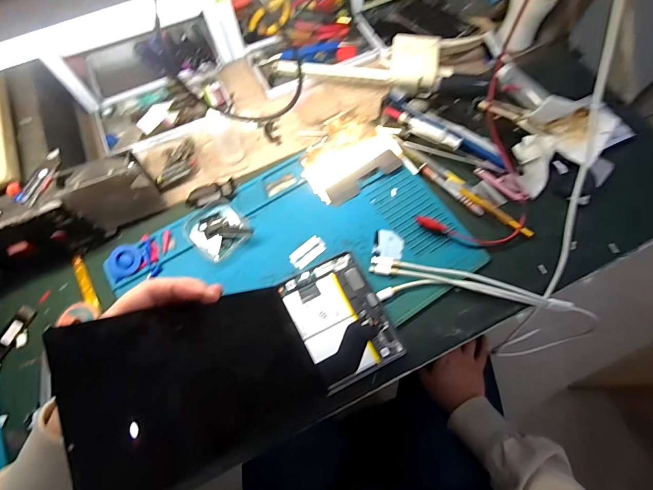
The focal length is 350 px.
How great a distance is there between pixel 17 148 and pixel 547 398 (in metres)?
1.396

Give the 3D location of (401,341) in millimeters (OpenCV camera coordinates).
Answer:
(78, 100, 359)

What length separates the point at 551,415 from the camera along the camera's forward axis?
3.604 ft

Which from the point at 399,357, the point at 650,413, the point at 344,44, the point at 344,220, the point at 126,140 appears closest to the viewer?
the point at 399,357

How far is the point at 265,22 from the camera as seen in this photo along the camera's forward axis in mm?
506

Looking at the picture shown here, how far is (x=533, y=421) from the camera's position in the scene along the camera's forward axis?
1.143 meters

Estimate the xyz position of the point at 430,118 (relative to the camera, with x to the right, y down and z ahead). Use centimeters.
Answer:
(13.7, -16.6, 45.6)

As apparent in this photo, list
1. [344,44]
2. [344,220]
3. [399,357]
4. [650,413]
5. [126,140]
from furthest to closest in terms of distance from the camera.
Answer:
[650,413]
[344,44]
[126,140]
[344,220]
[399,357]

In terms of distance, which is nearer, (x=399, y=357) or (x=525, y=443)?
(x=399, y=357)

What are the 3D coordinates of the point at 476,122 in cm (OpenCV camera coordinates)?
(20.4, -16.7, 47.0)

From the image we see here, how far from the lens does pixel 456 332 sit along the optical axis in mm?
368

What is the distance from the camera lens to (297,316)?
372 millimetres

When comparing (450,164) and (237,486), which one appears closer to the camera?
(450,164)

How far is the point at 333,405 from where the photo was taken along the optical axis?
13.36 inches

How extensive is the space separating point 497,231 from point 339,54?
35.1 centimetres

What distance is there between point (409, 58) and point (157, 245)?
0.390m

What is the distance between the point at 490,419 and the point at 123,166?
570 mm

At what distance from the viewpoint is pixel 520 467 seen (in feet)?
1.406

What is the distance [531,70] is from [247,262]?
0.522 meters

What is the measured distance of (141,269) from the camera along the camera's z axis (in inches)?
15.55

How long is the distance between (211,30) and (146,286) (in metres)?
0.379

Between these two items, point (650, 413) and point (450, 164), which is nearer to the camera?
point (450, 164)

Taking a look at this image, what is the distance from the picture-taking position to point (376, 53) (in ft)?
1.697
